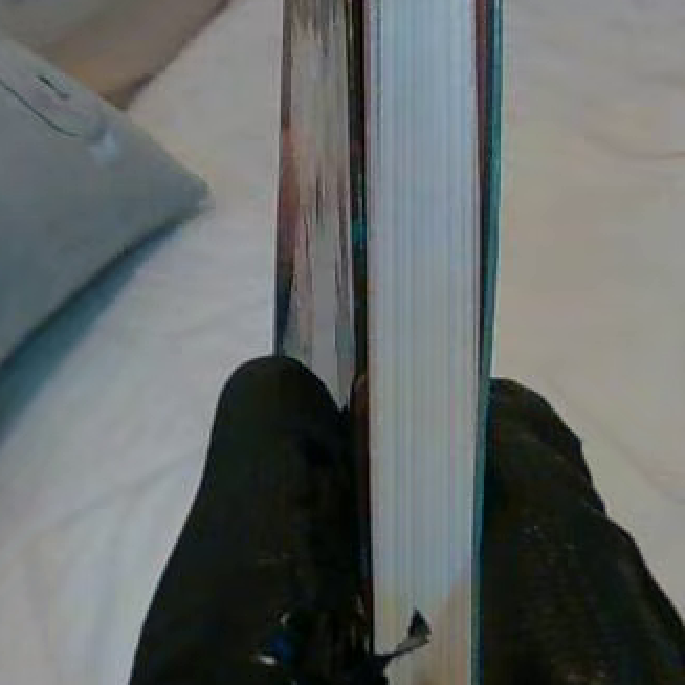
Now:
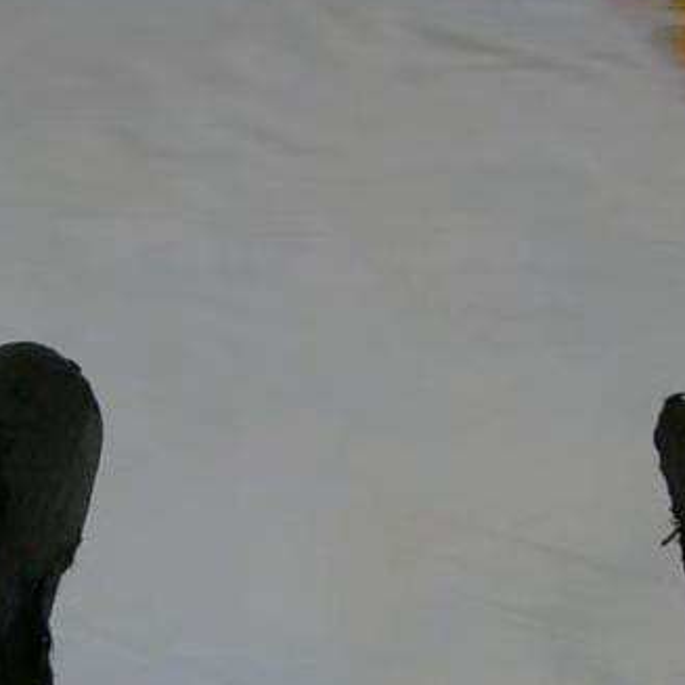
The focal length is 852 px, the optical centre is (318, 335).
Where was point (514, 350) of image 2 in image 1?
out of view
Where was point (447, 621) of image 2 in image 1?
out of view
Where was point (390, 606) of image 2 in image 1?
out of view
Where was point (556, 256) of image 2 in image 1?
out of view
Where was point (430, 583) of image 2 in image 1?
out of view
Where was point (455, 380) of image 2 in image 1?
out of view
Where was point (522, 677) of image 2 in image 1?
out of view
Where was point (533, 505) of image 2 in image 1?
out of view
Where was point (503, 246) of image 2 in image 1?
out of view
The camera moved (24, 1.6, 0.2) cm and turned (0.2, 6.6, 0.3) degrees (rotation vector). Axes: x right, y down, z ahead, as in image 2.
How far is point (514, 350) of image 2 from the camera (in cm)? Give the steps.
Match in image 1: out of view, so can't triangulate
Depth ≈ 35.0 cm
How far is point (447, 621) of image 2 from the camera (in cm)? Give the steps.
Match in image 1: out of view, so can't triangulate
Depth ≈ 25.7 cm
